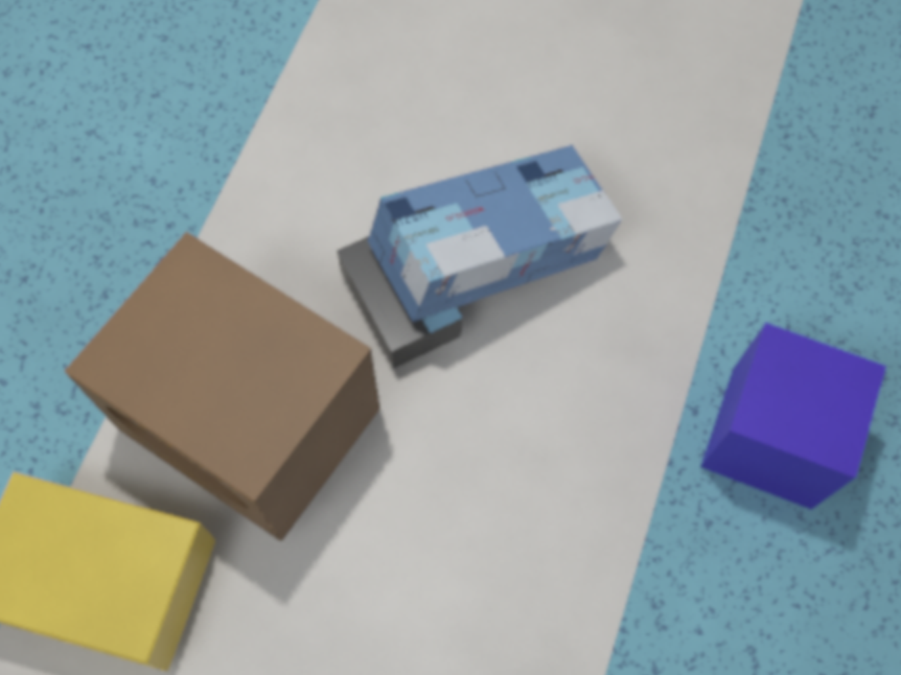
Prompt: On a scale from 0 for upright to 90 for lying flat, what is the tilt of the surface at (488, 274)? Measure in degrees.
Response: 0

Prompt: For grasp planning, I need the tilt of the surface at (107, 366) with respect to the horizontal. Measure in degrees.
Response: 0

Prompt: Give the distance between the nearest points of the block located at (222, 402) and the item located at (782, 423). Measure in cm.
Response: 12.9

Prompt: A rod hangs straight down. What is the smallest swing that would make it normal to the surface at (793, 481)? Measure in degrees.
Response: 90

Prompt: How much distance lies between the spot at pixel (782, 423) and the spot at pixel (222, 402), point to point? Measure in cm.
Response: 19.6

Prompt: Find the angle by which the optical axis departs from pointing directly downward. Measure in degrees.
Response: 24

